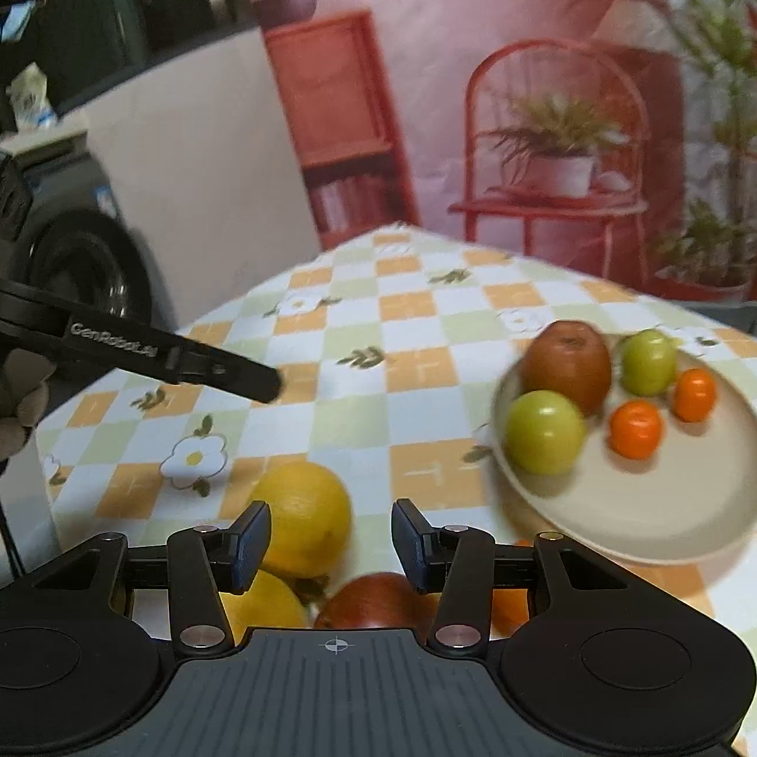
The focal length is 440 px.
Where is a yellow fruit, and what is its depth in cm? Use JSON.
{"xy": [310, 505], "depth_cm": 19.5}
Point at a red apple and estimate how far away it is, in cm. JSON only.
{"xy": [566, 361], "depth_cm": 22.8}
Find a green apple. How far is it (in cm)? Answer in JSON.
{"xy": [547, 430], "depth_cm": 20.7}
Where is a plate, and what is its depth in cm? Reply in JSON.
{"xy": [692, 503], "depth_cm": 18.0}
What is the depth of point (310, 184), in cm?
78.7
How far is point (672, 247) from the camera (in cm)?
72.3
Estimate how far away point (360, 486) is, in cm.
26.2
